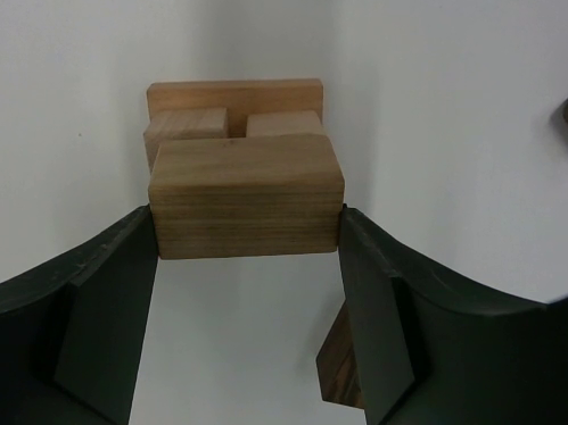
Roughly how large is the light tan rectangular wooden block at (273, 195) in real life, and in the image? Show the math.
True span ≈ 5.9 cm
Edge pixels: (150, 201), (343, 192)
Span in the image = √((343 - 150)² + (201 - 192)²) = 193 px
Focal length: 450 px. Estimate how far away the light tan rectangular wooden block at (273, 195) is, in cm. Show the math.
Depth = focal length × true span / span in the image = 450 × 5.9 / 193 = 13.8 cm
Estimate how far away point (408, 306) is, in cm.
7.9
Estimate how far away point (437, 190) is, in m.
0.222
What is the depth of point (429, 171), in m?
0.218
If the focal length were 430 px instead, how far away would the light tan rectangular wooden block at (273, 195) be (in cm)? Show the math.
Depth = focal length × true span / span in the image = 430 × 5.9 / 193 = 13.1 cm
